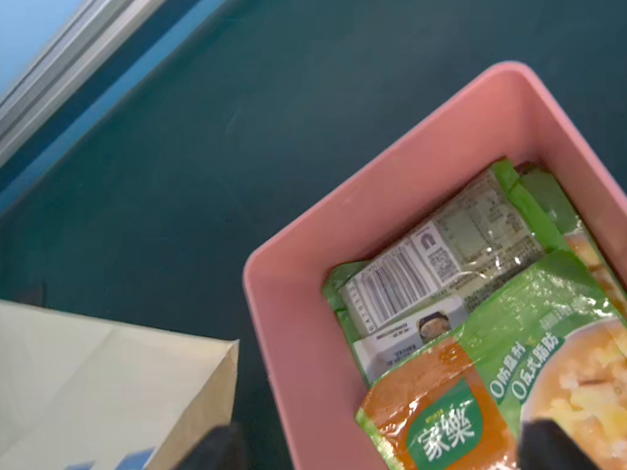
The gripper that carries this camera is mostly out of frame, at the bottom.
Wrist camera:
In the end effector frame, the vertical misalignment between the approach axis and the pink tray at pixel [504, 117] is 5 cm up.
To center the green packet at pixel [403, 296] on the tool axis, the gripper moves 1 cm right and 4 cm down.
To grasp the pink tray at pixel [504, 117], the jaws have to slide right.
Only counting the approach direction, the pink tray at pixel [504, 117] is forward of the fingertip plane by 13 cm.
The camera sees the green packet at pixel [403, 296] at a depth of 22 cm.
